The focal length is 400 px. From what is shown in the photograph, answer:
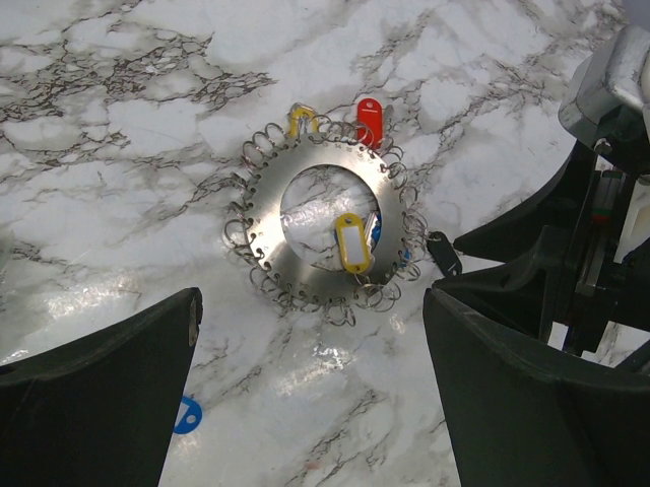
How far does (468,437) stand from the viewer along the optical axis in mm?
104

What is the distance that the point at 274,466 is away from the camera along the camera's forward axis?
0.276 m

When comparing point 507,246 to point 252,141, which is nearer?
point 507,246

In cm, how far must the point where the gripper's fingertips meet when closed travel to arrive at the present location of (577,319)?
14.4

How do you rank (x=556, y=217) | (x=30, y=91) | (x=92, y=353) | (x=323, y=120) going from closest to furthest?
(x=92, y=353) < (x=556, y=217) < (x=30, y=91) < (x=323, y=120)

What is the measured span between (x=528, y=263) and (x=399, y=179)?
181 mm

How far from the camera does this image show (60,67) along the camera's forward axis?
25.8cm

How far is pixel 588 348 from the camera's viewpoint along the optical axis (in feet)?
0.691

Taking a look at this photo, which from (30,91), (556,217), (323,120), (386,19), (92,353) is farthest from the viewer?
(386,19)

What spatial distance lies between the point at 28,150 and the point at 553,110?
0.505 metres

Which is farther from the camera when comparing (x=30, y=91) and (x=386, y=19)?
(x=386, y=19)

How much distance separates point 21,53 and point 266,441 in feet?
0.989

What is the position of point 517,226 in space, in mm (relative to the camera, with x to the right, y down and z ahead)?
(118, -13, 247)

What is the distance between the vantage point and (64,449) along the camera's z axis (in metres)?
0.073

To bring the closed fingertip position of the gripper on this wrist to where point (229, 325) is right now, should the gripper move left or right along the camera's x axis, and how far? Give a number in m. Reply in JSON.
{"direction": "left", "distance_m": 0.063}

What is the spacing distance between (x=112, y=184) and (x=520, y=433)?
10.58 inches

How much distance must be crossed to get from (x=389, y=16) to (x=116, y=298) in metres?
0.343

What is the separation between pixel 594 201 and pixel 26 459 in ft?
0.694

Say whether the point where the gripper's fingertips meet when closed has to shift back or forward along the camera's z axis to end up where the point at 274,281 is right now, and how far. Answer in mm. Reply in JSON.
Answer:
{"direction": "forward", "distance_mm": 142}

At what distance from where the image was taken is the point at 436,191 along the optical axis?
0.369 metres

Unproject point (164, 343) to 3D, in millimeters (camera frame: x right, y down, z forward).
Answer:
(-48, 28, 116)

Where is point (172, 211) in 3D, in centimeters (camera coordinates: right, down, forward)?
(-10.7, -2.5, 27.3)

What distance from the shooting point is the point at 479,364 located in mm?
97

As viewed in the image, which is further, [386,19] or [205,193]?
[386,19]

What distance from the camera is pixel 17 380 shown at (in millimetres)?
65

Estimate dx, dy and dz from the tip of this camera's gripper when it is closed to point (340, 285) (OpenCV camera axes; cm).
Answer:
(1.6, 1.0, 16.0)

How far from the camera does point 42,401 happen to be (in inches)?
2.66
